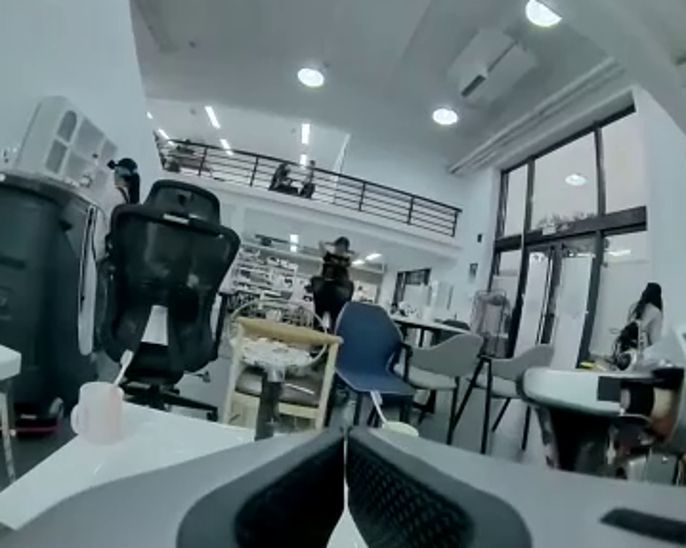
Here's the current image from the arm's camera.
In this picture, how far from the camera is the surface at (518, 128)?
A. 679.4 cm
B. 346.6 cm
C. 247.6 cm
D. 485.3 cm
D
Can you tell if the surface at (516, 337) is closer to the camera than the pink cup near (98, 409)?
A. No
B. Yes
A
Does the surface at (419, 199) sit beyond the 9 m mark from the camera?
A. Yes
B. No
B
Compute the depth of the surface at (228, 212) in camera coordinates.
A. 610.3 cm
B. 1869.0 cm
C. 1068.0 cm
A
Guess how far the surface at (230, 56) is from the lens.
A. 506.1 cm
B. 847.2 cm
A
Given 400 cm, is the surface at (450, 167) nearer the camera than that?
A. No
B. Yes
A
